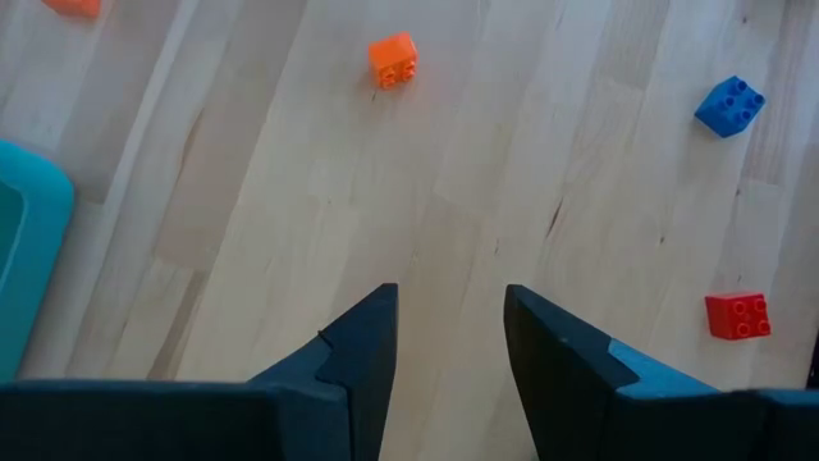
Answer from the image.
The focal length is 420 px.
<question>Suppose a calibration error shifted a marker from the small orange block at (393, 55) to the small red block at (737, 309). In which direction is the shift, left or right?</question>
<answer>Right.</answer>
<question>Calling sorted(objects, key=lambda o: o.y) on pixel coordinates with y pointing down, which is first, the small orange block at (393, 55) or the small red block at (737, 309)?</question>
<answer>The small orange block.</answer>
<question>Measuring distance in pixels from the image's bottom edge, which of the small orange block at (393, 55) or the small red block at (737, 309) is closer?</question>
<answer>The small red block.</answer>
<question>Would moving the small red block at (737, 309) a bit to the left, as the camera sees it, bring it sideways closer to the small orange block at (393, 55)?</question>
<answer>Yes.</answer>
